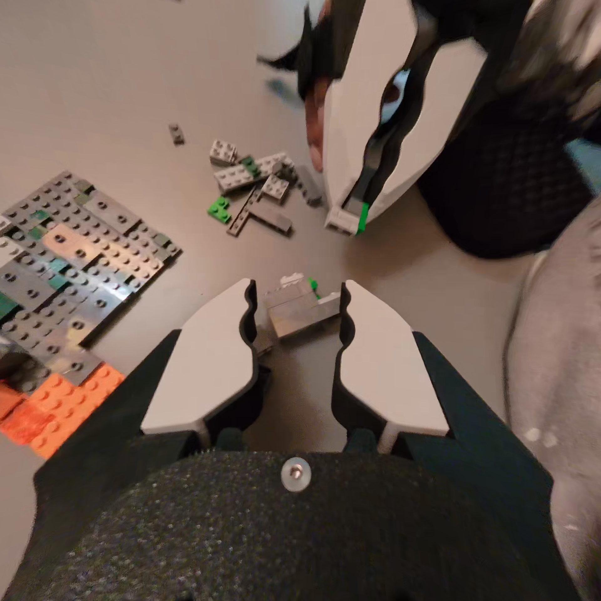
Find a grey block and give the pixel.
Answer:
(299,312)

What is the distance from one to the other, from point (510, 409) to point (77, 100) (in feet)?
1.29

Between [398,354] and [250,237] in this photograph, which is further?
[250,237]

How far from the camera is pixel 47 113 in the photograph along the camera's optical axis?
0.610ft

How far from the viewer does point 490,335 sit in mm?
200

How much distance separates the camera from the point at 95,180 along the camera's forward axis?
178mm

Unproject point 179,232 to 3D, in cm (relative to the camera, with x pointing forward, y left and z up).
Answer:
(17.8, 8.6, 4.8)

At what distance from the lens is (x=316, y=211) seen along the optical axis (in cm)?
20.5

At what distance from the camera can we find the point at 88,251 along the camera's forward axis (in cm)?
15.7

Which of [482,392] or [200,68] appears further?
[200,68]

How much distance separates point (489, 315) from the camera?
206 mm

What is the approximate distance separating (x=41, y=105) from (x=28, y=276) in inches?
5.55

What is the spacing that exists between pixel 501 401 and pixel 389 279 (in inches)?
4.74

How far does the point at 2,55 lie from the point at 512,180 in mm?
428

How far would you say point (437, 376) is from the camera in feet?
0.25

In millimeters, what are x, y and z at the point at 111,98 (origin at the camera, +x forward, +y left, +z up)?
(200, 150, 160)

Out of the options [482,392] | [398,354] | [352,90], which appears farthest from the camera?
[482,392]

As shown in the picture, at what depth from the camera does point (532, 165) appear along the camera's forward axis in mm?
239
